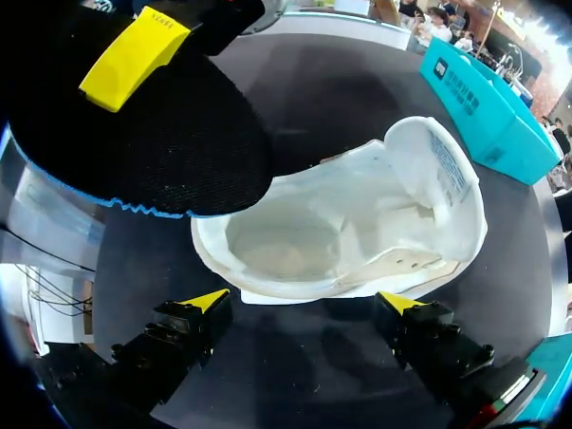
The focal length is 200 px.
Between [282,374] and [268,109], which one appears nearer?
[282,374]

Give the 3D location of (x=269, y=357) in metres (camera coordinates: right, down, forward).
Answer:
(-0.019, 0.141, 0.162)

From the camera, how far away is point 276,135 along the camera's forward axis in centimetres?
27.2

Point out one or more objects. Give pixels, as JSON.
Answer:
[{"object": "tongue", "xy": [440, 162]}]

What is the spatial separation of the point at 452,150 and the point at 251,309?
20.3cm

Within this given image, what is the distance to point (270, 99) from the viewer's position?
31.3 cm

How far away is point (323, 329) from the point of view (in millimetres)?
170

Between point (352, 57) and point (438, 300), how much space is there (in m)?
0.575

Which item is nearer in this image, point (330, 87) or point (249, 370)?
point (249, 370)

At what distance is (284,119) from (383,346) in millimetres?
331

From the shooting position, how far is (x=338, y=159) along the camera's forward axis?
0.122 m

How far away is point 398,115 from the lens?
11.22 inches

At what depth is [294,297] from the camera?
4.36 inches

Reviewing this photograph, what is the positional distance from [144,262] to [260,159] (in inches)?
8.83

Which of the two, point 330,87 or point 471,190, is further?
point 330,87

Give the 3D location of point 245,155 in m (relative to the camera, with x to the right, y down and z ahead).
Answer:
(-0.020, -0.028, 0.091)

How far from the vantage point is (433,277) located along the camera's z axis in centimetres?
13.4

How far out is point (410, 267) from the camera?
0.096 m
